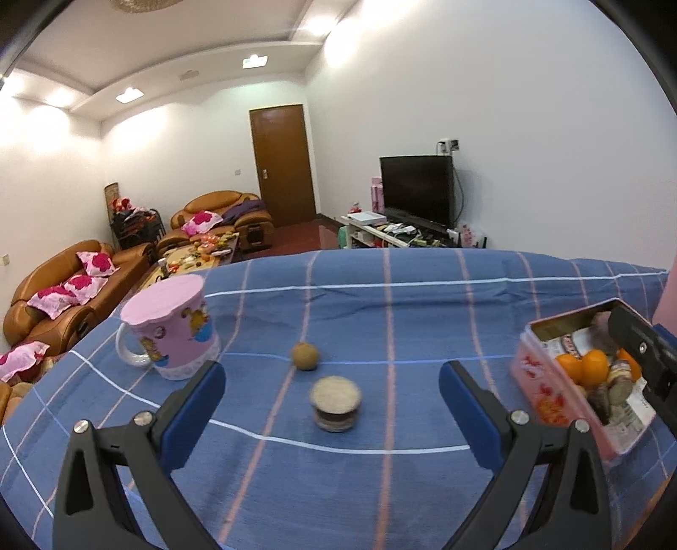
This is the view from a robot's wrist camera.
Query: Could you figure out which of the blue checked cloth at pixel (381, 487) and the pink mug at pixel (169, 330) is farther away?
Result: The pink mug
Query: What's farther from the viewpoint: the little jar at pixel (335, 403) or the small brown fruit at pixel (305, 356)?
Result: The small brown fruit
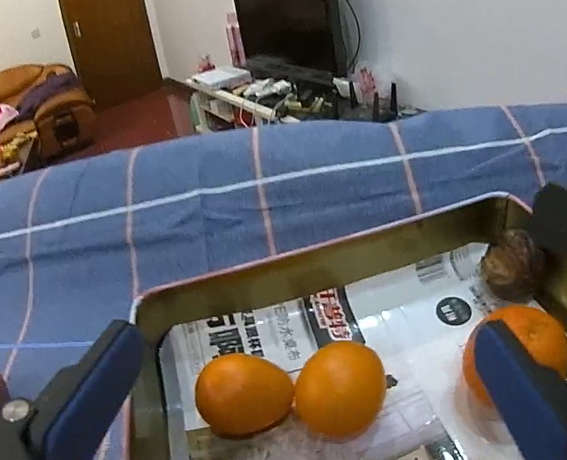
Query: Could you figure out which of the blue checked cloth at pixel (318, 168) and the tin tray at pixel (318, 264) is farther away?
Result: The blue checked cloth
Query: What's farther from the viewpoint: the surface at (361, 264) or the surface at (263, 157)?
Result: The surface at (263, 157)
